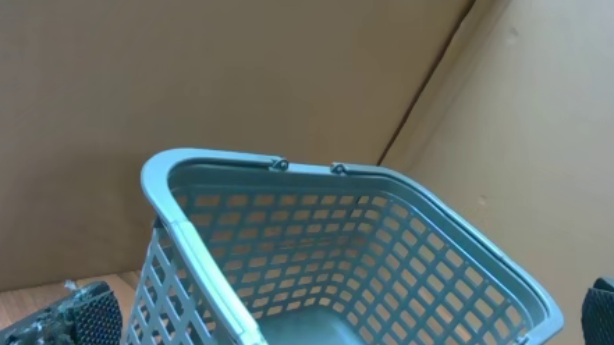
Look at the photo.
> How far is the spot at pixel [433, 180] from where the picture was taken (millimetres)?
roughly 980 millimetres
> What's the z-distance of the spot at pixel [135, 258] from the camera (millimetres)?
roughly 667 millimetres
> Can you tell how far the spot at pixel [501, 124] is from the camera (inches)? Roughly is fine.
roughly 35 inches
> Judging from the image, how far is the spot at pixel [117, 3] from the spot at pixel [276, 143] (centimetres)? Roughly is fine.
roughly 32 centimetres
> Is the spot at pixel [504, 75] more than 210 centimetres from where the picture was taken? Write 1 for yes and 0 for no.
0
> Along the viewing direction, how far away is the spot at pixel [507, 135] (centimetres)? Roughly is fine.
roughly 87 centimetres
